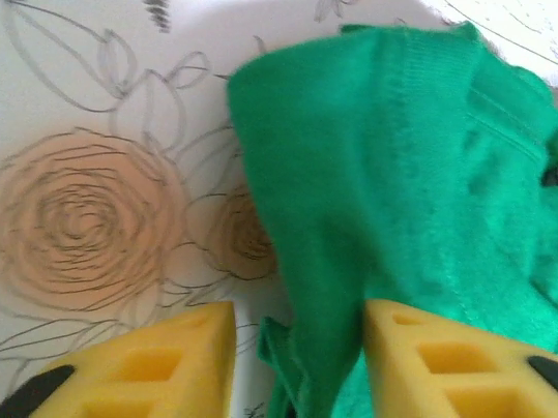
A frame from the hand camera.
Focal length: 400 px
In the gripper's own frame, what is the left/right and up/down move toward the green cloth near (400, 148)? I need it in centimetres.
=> Right: 2.5 centimetres / up: 3.2 centimetres.
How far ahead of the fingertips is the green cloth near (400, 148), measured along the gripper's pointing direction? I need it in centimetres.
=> 2.4 centimetres.
